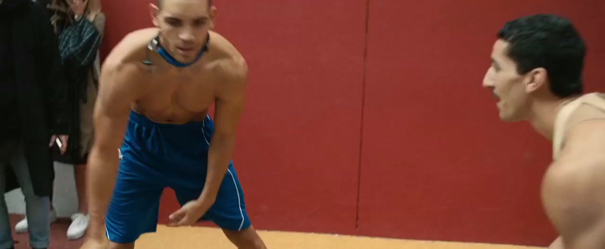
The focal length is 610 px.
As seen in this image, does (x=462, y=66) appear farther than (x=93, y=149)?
Yes

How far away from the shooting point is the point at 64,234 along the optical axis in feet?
8.66

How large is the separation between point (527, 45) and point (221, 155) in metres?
0.90

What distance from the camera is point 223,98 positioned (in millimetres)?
1688

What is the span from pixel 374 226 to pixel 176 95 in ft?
4.26

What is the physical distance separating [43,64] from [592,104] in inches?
70.5

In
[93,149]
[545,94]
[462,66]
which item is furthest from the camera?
[462,66]

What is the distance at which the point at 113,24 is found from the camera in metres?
2.55

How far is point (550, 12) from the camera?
2367 mm

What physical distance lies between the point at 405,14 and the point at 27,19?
1402 millimetres

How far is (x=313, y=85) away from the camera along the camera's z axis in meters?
2.52

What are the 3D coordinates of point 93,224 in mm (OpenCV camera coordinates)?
(-537, 258, 1557)

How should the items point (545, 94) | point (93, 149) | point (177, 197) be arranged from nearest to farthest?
point (545, 94) → point (93, 149) → point (177, 197)

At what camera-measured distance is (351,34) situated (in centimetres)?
246

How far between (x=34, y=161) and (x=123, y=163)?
478mm

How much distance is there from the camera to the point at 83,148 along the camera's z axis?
2520 mm

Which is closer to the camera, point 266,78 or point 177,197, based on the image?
point 177,197

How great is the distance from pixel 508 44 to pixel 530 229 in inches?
62.1

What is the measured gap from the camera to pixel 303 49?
249 cm

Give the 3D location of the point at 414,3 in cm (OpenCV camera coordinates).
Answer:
(45, -48, 241)

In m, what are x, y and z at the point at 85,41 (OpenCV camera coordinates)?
(-0.85, -0.32, 2.37)

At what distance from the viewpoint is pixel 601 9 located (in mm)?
2334

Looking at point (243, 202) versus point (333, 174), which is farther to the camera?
point (333, 174)
